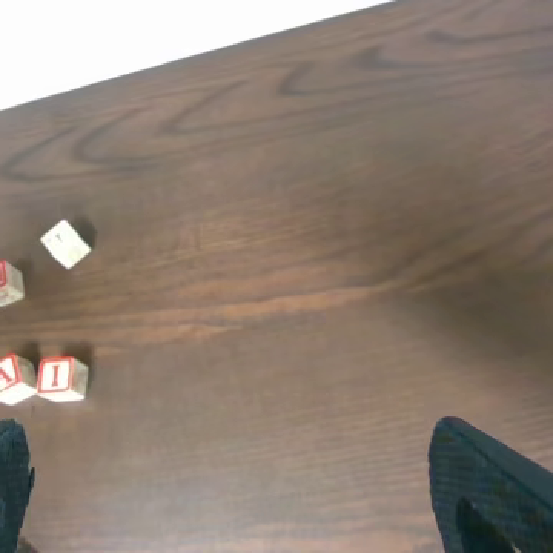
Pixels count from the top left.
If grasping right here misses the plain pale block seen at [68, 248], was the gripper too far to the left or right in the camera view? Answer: Right.
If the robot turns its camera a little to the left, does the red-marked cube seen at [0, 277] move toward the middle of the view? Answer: Yes.
